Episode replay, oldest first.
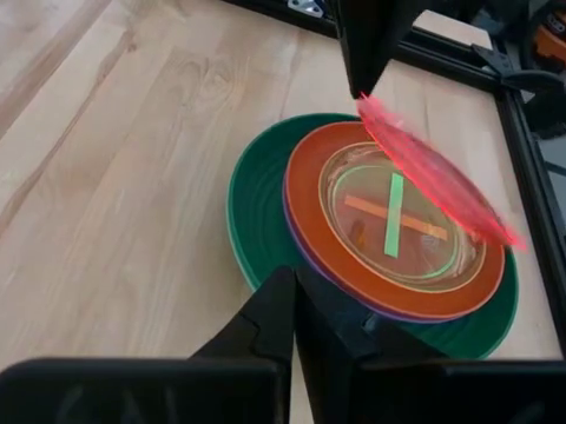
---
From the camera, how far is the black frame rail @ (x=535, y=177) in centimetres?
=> 47.2
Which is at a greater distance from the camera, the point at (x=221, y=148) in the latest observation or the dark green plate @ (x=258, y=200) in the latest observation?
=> point at (x=221, y=148) in the latest observation
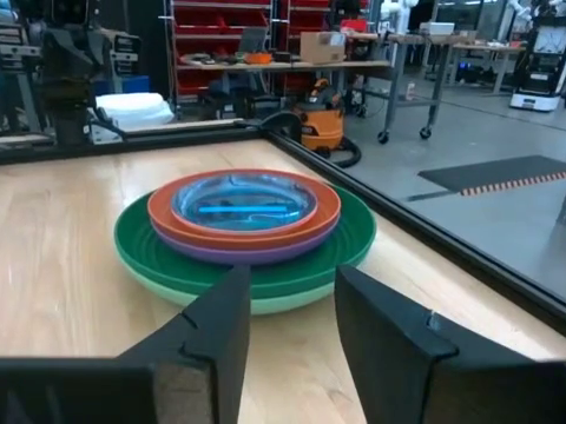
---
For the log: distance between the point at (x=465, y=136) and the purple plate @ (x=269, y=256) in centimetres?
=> 410.6
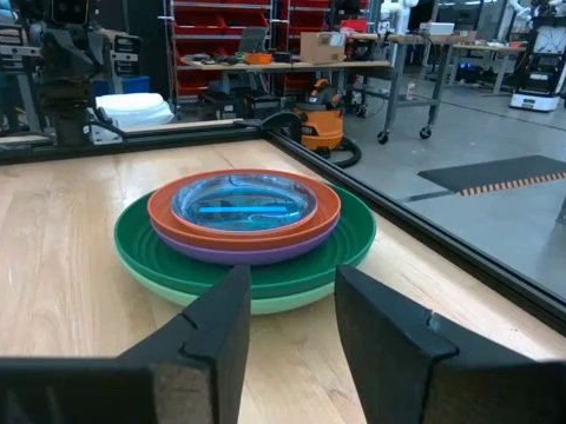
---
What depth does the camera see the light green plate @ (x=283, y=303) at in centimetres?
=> 29.0
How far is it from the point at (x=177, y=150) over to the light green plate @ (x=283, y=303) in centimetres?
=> 48.6
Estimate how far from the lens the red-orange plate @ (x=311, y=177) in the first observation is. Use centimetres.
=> 33.2
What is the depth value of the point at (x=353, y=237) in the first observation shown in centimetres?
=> 32.5
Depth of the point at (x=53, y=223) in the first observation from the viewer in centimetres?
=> 28.5
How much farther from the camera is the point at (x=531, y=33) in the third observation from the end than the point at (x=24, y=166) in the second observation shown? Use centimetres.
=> 176.9
